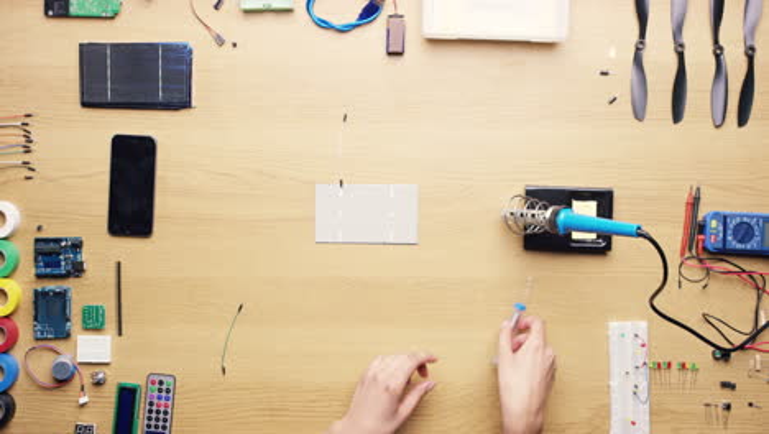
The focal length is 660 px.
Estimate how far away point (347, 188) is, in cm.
92.2
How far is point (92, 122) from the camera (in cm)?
92.8
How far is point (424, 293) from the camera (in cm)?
92.5
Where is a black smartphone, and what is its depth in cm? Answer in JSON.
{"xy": [132, 186], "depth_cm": 92.0}
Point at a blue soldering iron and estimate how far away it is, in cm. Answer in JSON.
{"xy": [559, 219], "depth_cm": 85.1}
